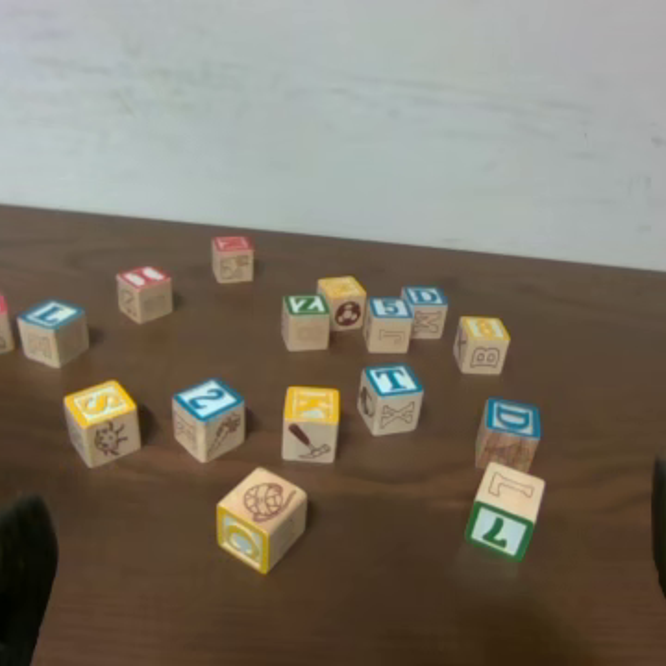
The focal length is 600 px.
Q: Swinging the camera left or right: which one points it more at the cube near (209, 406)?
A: left
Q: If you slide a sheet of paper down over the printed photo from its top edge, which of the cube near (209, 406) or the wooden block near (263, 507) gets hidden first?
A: the cube
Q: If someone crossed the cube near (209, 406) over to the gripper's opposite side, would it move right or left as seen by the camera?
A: right
